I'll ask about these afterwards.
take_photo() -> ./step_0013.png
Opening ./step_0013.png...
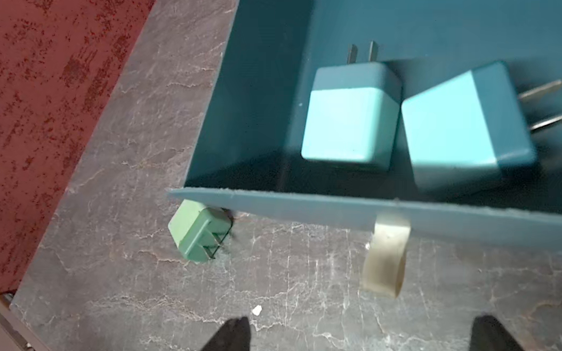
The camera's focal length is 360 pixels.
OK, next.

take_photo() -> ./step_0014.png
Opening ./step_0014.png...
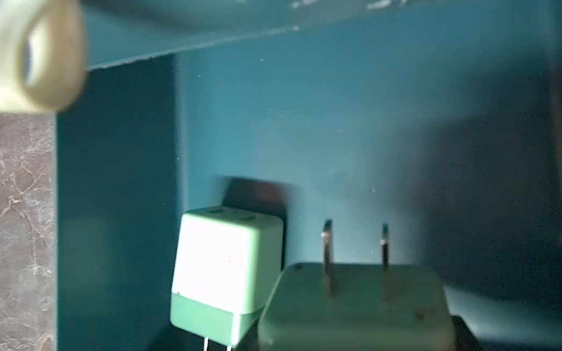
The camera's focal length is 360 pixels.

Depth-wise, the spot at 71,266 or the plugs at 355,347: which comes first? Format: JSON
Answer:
{"result": "plugs at 355,347"}
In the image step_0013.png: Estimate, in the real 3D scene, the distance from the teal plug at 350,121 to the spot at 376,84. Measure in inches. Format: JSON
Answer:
{"result_in": 0.8}
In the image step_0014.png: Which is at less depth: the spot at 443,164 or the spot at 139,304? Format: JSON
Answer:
{"result": "spot at 443,164"}
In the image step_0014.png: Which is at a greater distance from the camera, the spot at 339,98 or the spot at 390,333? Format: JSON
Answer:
{"result": "spot at 339,98"}
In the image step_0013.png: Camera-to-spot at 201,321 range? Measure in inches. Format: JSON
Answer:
{"result_in": 13.0}
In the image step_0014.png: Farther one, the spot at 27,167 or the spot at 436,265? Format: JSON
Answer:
{"result": "spot at 27,167"}
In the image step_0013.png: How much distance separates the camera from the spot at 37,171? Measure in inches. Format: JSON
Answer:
{"result_in": 24.4}
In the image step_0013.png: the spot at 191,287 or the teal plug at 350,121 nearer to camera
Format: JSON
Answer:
{"result": "teal plug at 350,121"}
